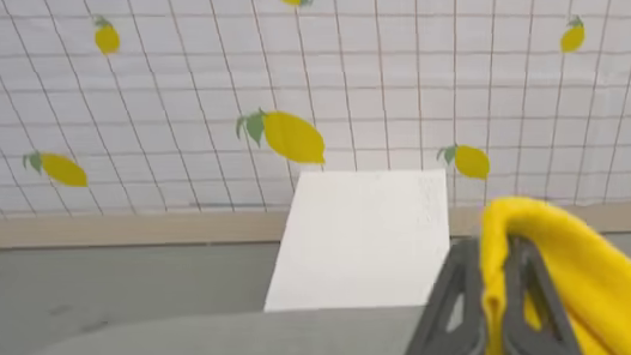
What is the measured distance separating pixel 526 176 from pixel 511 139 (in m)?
0.074

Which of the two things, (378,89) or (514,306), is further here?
(378,89)

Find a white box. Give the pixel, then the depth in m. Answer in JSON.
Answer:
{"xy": [363, 236], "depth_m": 0.773}

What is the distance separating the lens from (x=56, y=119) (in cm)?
89.4

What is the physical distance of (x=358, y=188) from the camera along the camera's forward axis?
856mm

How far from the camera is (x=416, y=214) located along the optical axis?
0.793m

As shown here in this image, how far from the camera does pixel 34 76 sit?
856 mm

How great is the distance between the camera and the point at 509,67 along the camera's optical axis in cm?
75.4

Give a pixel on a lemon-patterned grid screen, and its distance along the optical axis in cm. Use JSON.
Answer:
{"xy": [305, 7], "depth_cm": 74.9}

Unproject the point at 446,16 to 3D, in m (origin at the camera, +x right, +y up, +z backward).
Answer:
(0.162, 0.204, -0.727)

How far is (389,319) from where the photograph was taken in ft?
1.307

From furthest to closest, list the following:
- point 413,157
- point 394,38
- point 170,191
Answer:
1. point 170,191
2. point 413,157
3. point 394,38

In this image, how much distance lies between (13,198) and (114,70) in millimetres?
295

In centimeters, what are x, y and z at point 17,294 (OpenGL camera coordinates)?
(-42.9, -17.5, -97.6)

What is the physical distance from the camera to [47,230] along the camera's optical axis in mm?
1022

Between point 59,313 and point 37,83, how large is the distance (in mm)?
323

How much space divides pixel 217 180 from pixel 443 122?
0.347 m

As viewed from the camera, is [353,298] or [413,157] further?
[413,157]

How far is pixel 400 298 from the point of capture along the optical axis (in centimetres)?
67.2
